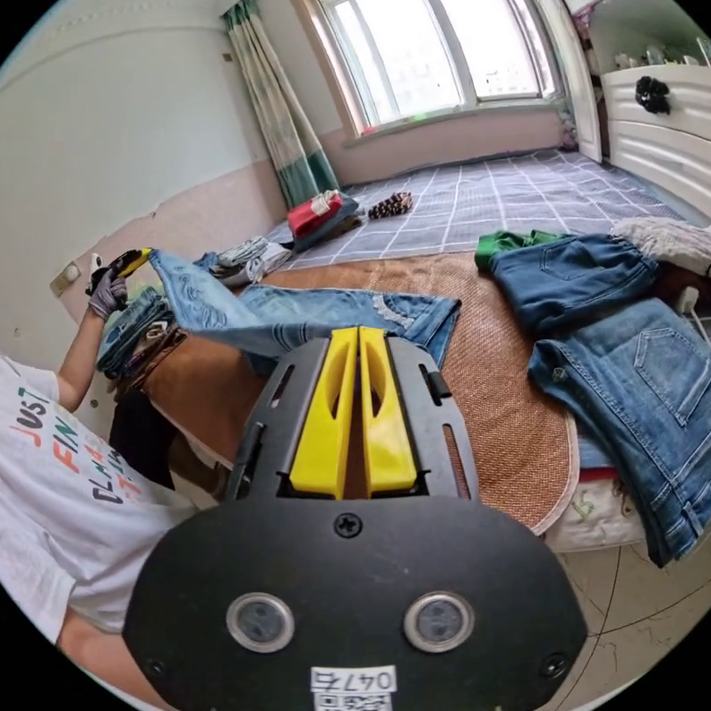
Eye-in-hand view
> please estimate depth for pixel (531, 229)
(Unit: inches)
Roughly 30 inches from the viewpoint.
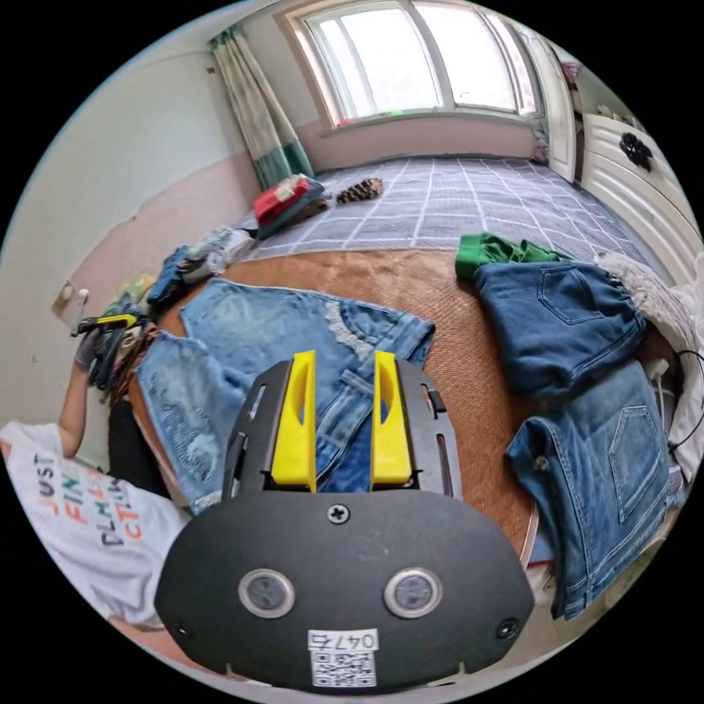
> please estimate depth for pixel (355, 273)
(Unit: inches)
Roughly 23 inches from the viewpoint.
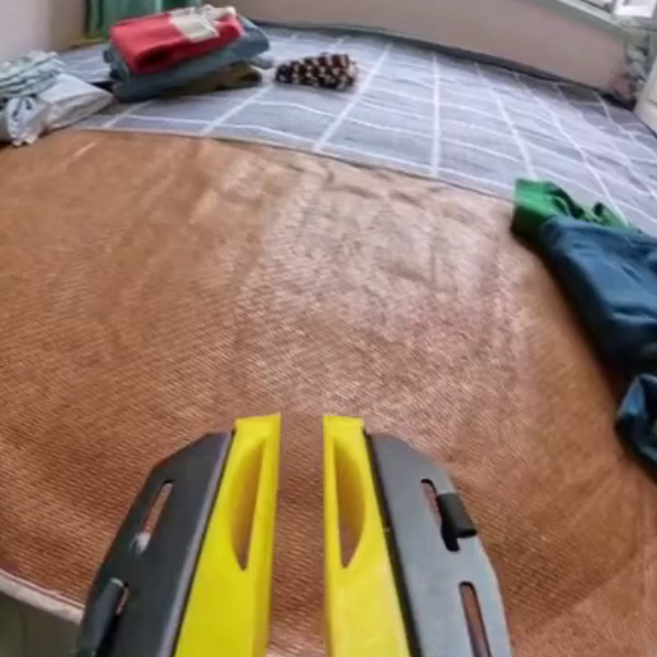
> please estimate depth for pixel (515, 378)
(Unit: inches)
Roughly 20 inches from the viewpoint.
